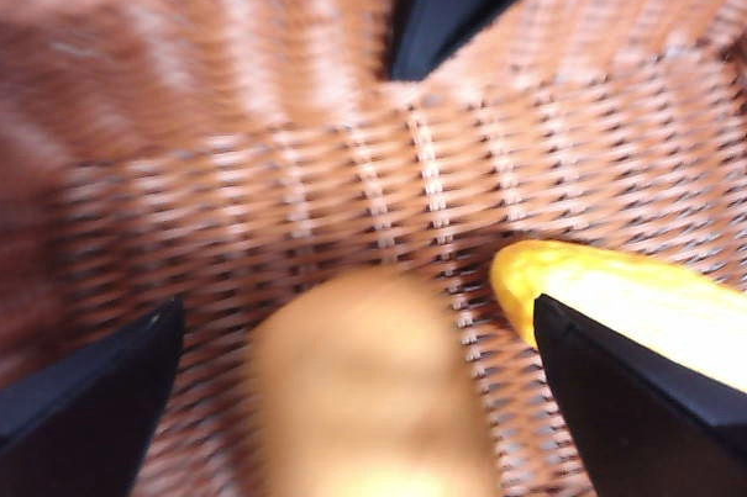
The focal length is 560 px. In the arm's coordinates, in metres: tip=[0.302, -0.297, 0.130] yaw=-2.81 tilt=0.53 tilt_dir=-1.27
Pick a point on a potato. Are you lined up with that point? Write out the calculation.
Potato: pixel (371, 400)
Going straight down, the gripper lands at: (360, 313)
Error right in the picture ≈ 0.002 m
Error up in the picture ≈ -0.020 m
Picture right, in the arm's axes = (cos(yaw), sin(yaw)) = (cos(-2.81), sin(-2.81)) = (-0.946, -0.326)
Picture up, in the arm's axes = (-sin(yaw), cos(yaw)) = (0.326, -0.946)
Move = error right × picture right + error up × picture up = 0.002 × (-0.946, -0.326) + (-0.020) × (0.326, -0.946) = (-0.008, 0.018) m
Goal = tip + move = (0.302, -0.297) + (-0.008, 0.018) = (0.294, -0.279) m
Distance to move = √((-0.008)² + 0.018²) = 0.01970 m
Lined up (within 0.02 m)? 0.01970 < 0.02, so yes
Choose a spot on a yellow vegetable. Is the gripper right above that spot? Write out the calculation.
Yellow vegetable: pixel (624, 300)
Going straight down, the gripper lands at: (360, 313)
Error right in the picture ≈ 0.077 m
Error up in the picture ≈ 0.003 m
Picture right, in the arm's axes = (cos(yaw), sin(yaw)) = (cos(-2.81), sin(-2.81)) = (-0.946, -0.326)
Picture up, in the arm's axes = (-sin(yaw), cos(yaw)) = (0.326, -0.946)
Move = error right × picture right + error up × picture up = 0.077 × (-0.946, -0.326) + 0.003 × (0.326, -0.946) = (-0.072, -0.028) m
Goal = tip + move = (0.302, -0.297) + (-0.072, -0.028) = (0.230, -0.325) m
Distance to move = √((-0.072)² + (-0.028)²) = 0.077 m
Lined up (within 0.02 m)? 0.077 ≥ 0.02, so no
